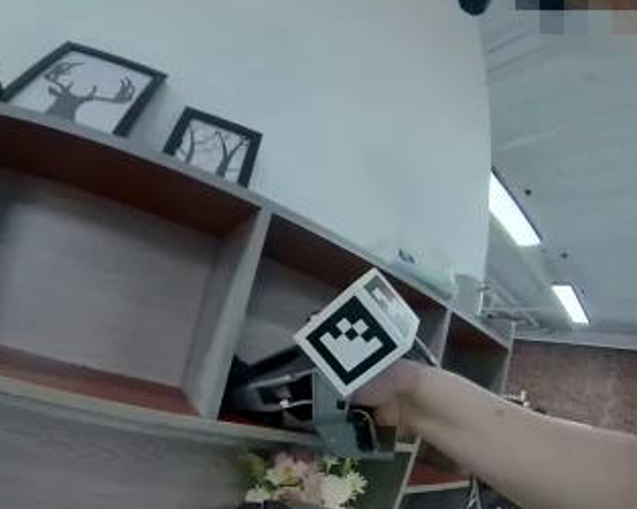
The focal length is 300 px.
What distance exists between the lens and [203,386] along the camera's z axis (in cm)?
25.7

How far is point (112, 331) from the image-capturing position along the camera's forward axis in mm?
296

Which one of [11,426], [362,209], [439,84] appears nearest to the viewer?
[11,426]

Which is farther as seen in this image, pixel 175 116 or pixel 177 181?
pixel 175 116

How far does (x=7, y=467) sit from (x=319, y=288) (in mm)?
494

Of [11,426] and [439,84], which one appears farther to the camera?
[439,84]

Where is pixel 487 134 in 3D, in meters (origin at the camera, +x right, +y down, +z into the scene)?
(0.533, -0.396, 0.959)

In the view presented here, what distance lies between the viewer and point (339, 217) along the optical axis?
1.703ft

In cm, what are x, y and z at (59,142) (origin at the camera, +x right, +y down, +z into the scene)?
(-21.8, -11.4, 21.9)

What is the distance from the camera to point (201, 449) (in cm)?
32.2

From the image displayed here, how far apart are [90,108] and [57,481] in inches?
17.29

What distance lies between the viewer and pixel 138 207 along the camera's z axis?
339mm

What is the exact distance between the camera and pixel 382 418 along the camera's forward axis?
0.254 meters

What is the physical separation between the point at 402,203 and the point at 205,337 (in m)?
0.468

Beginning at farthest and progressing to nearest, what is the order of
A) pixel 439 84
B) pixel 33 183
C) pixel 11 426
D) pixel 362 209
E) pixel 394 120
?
pixel 439 84
pixel 394 120
pixel 362 209
pixel 33 183
pixel 11 426

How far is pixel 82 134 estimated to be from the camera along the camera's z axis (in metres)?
0.211

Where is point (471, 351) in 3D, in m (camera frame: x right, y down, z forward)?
(0.343, 0.196, 0.631)

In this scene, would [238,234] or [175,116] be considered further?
[175,116]

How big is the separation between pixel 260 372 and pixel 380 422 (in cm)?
12.9

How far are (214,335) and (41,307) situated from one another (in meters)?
0.207

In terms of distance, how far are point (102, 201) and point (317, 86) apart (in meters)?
0.417

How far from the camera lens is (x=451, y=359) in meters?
0.656

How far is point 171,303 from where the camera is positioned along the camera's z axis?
344 mm
